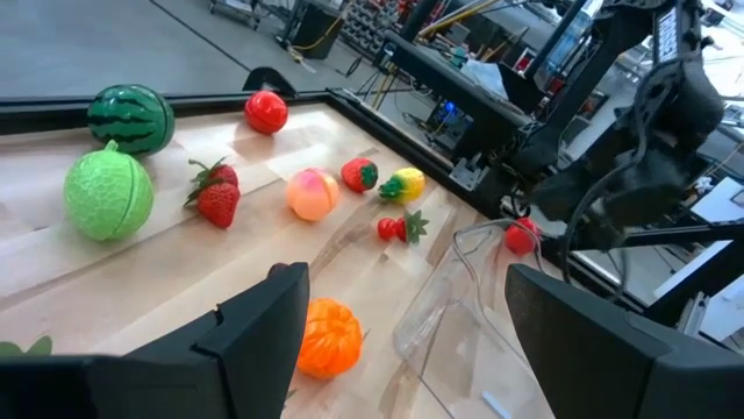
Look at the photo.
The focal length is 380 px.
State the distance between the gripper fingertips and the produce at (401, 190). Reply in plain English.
About 412 mm straight-line.
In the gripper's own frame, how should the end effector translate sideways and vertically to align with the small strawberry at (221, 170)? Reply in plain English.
In the end effector's frame, pointing the fingers straight at the small strawberry at (221, 170) calls for a shift of 147 mm to the left and 22 mm down.
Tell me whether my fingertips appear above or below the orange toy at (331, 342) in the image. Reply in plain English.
The fingertips appear above the orange toy at (331, 342) in the image.
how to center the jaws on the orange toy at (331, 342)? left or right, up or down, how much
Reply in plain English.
That's 38 mm to the left and 101 mm down.
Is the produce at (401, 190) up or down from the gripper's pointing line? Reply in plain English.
In the tool frame, pointing straight at the produce at (401, 190) requires the gripper to move down.
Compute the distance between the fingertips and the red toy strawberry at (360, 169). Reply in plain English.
Roughly 382 mm.
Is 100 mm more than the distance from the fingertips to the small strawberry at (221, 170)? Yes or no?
No
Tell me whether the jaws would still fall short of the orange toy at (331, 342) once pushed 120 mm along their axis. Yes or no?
No
